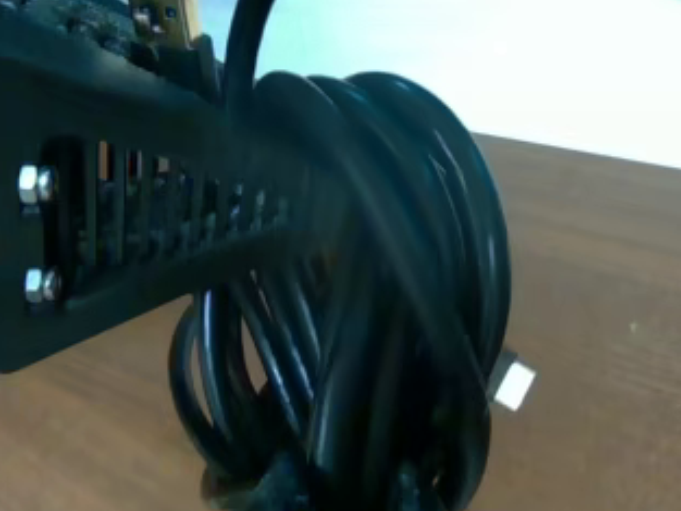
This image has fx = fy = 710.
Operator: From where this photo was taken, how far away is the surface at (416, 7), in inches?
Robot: roughly 26.3 in
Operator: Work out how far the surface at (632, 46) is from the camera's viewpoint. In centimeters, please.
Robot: roughly 57.1 cm
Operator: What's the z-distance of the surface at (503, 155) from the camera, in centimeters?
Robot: roughly 68.4 cm
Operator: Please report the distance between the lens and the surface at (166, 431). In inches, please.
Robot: roughly 20.4 in
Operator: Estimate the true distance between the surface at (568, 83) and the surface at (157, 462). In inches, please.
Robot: roughly 18.3 in
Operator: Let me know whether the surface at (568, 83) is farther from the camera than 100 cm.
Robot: no
